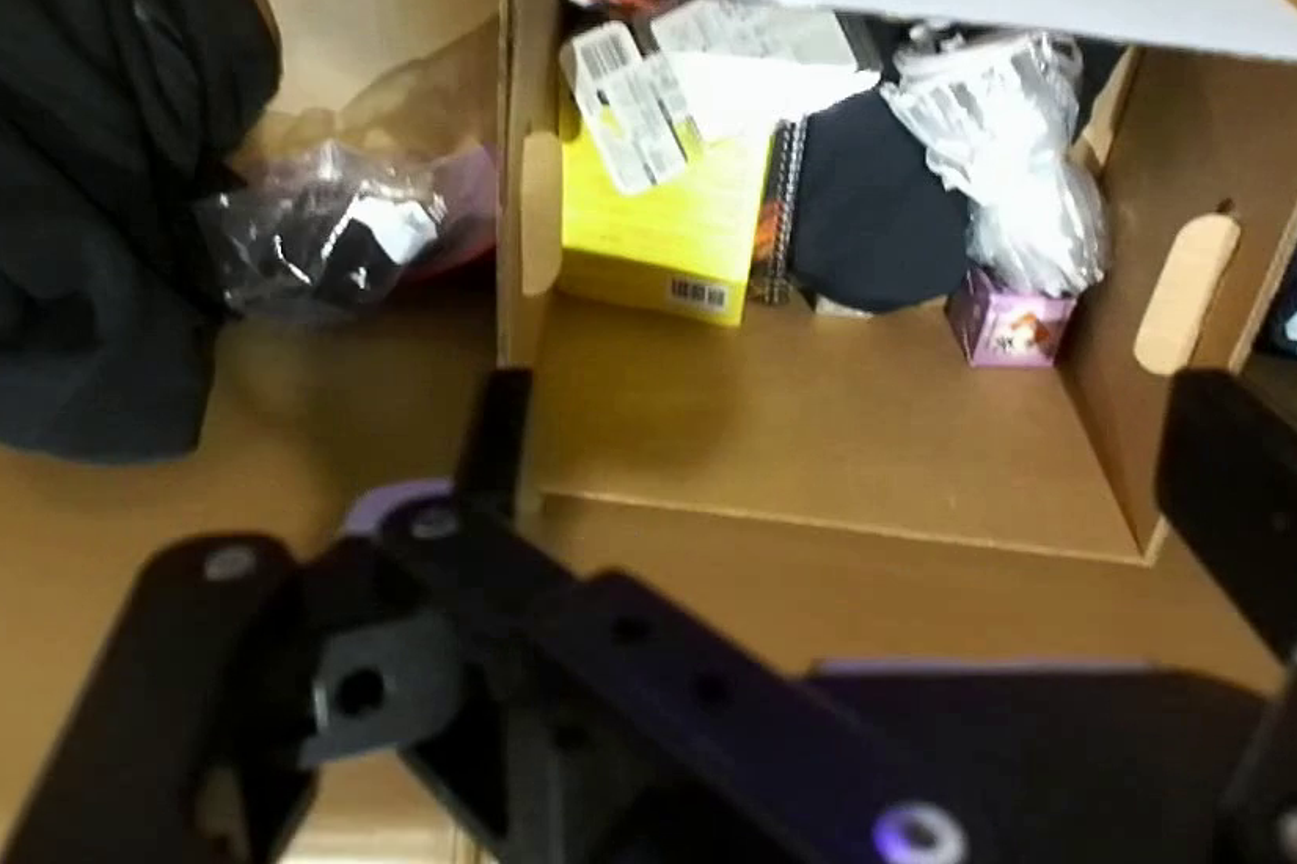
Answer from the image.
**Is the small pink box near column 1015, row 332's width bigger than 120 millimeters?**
no

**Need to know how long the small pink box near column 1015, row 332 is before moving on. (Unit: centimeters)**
Probably 8.5 centimeters.

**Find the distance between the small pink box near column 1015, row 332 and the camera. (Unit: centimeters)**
About 80.3 centimeters.

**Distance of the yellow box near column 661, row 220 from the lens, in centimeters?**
That's 79.2 centimeters.

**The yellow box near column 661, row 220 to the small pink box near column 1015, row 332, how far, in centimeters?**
approx 25.8 centimeters

